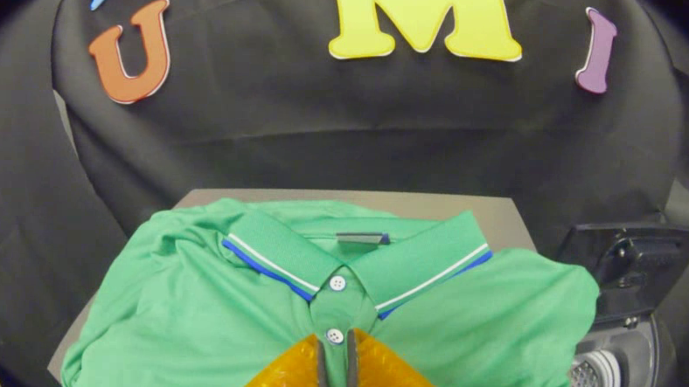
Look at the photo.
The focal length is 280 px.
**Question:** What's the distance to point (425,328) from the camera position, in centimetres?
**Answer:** 12.5 cm

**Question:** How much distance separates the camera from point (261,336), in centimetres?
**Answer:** 13.0 cm

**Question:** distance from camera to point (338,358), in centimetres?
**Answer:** 11.2 cm

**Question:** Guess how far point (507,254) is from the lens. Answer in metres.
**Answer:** 0.156 m

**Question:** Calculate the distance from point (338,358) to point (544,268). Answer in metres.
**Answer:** 0.140 m

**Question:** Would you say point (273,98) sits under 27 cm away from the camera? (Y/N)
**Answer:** N

